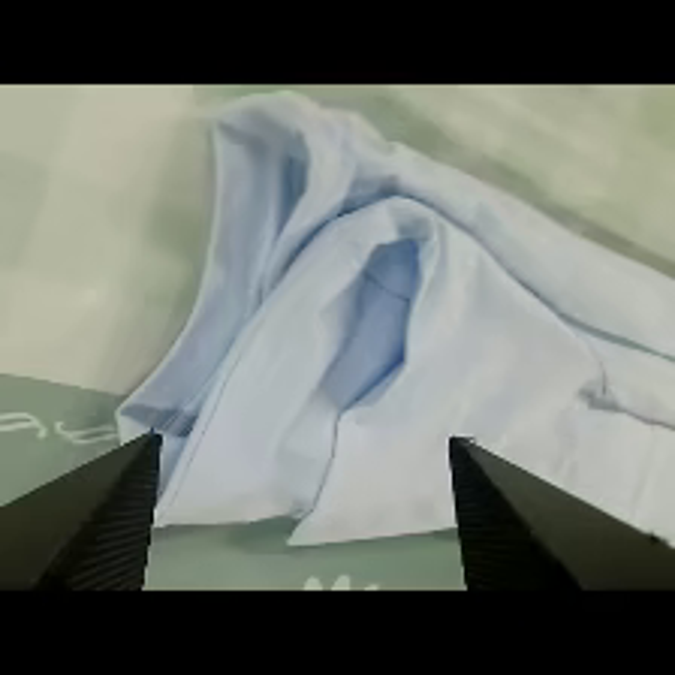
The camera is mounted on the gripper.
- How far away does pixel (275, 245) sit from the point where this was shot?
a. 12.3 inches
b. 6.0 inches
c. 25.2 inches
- a.
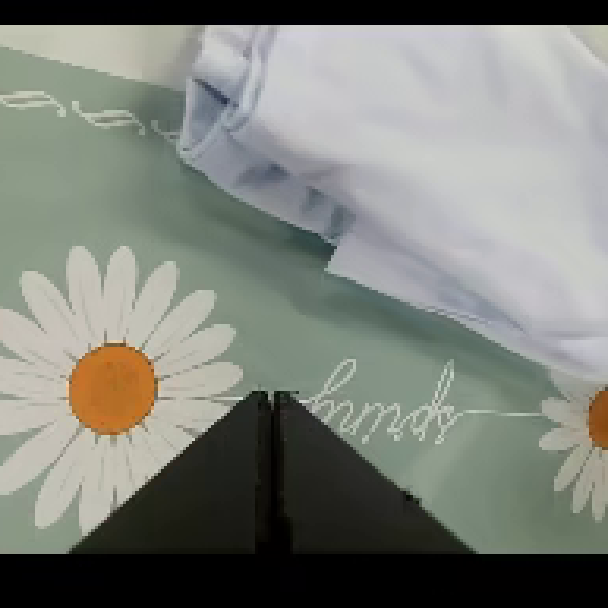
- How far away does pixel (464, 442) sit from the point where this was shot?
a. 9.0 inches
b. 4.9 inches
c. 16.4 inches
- c.
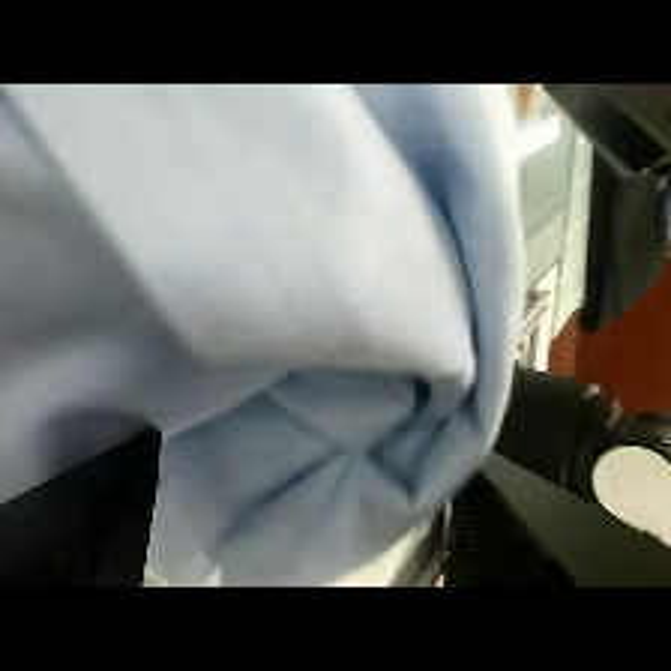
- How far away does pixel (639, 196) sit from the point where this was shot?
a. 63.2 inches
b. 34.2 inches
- b.
